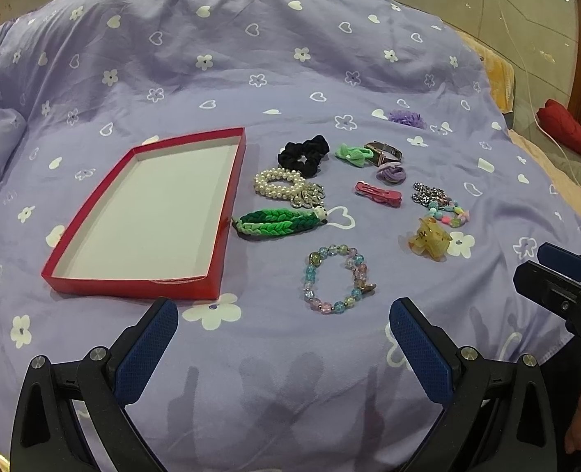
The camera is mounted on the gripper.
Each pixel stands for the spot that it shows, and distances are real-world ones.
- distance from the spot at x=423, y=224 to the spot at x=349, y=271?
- 0.090 meters
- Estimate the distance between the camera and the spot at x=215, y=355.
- 0.143 meters
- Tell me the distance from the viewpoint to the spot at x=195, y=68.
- 0.471 meters
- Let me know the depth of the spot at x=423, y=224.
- 0.220 meters
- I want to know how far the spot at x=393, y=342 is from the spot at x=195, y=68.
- 0.636 meters
